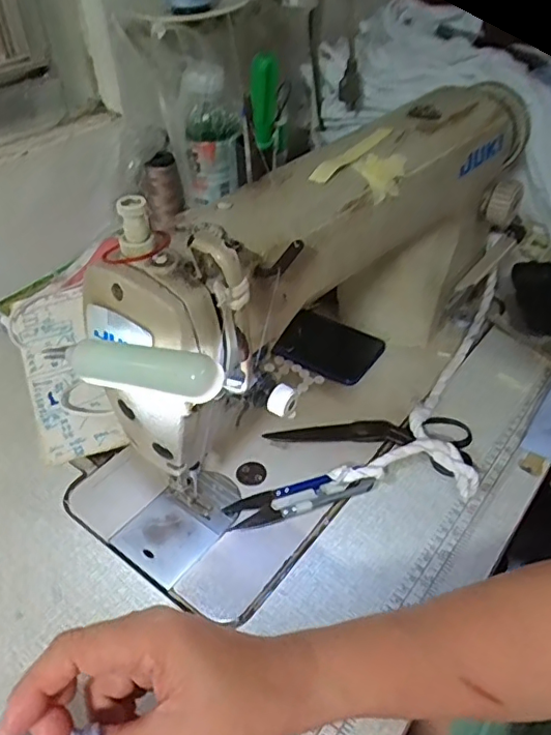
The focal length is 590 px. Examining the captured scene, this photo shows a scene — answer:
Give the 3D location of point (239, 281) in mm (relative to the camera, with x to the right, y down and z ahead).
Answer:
(-17, -42, 285)

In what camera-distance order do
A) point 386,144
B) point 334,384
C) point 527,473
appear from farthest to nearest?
point 334,384 > point 527,473 > point 386,144

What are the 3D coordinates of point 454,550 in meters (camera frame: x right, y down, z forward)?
(0.131, 0.134, 0.429)

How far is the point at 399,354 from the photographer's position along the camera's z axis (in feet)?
1.935

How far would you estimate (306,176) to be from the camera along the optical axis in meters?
0.390

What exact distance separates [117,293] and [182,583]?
0.707ft

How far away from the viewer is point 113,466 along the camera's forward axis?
486 mm

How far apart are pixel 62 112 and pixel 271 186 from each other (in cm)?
39.3

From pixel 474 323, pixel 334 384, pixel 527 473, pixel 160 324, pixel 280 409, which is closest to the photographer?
pixel 160 324

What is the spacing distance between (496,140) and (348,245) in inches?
9.49

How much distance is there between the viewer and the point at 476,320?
63.0cm

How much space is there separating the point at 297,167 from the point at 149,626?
29.7 centimetres

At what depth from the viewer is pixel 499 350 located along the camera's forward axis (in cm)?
61.3

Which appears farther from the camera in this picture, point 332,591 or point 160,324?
point 332,591

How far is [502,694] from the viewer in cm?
30.4

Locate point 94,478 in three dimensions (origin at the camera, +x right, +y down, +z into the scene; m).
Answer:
(-0.147, 0.090, 0.476)

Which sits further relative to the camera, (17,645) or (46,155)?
(46,155)

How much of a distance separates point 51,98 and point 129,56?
0.321 feet

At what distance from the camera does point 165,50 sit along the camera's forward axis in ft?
2.044

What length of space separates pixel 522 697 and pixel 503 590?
0.053 metres

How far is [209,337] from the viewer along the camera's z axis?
0.315 m

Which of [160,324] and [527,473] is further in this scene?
[527,473]

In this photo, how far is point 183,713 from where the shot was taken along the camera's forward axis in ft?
0.797
